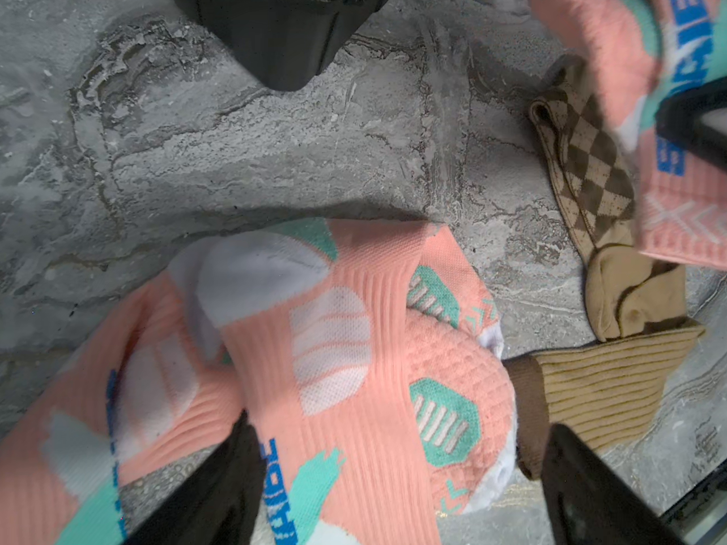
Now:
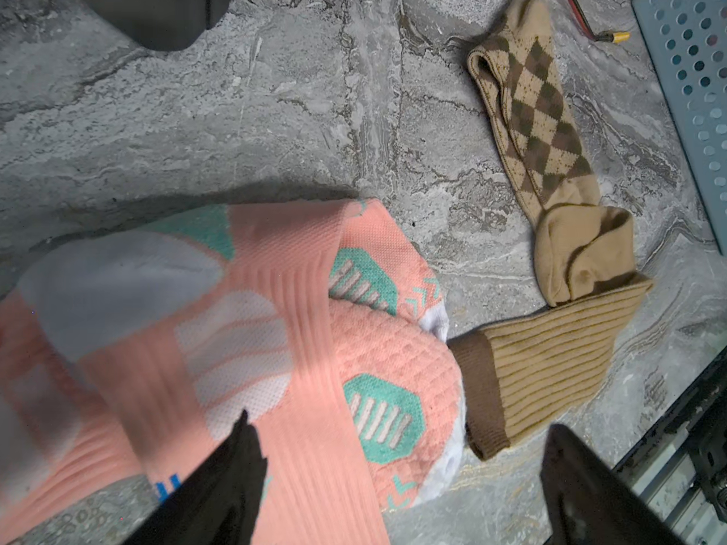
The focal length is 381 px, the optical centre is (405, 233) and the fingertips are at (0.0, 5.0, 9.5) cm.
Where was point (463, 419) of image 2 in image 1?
[515, 434]
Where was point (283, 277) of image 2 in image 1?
[373, 280]
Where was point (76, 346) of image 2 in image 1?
[222, 315]
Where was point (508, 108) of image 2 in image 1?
[564, 152]
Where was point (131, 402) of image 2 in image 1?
[253, 369]
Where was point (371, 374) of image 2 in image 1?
[435, 379]
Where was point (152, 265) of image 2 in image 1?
[279, 257]
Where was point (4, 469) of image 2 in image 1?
[146, 414]
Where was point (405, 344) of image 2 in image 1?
[466, 355]
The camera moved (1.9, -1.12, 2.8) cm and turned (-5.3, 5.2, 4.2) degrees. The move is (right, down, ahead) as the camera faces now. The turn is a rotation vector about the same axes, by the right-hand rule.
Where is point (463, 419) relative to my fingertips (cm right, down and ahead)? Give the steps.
In image 1: (515, 434)
Lens distortion: small
Corrected for the turn = (515, 434) rotated by (5.3, -5.2, -4.2) degrees = (487, 380)
Parallax in y = 380 − 419 = -39 px
Pixels from centre = 380 − 233 = 147 px
Depth = (focal length × move down − pixels from centre × move ahead) / parallax = (381 × (-1.12) − 147 × 2.8) / (-39) = (-426.72 − 411.6) / (-39) = -838.32 / (-39) = 21.5 cm
Right of the camera ≈ 3.3 cm
Down from the camera ≈ 9.9 cm
Offset = (right, down, depth) − fingertips = (3.3, 9.9, 21.5) − (0.0, 5.0, 9.5) = (3.3, 4.9, 12.0) cm
Would closing now pinch that exact spot? no
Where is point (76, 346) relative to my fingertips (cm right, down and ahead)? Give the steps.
In image 1: (222, 315)
Lens distortion: small
Corrected for the turn = (222, 315) rotated by (5.3, -5.2, -4.2) degrees = (187, 297)
Parallax in x = 187 − 76 = 111 px
Pixels from centre = 187 − 405 = -218 px
Depth = (focal length × move right − pixels from centre × move ahead) / parallax = (381 × 1.9 − (-218) × 2.8) / 111 = (723.9 − (-610.4)) / 111 = 1334.3 / 111 = 12.0 cm
Right of the camera ≈ -10.4 cm
Down from the camera ≈ 3.4 cm
Offset = (right, down, depth) − fingertips = (-10.4, 3.4, 12.0) − (0.0, 5.0, 9.5) = (-10.4, -1.6, 2.5) cm
Would closing now pinch that exact spot? no
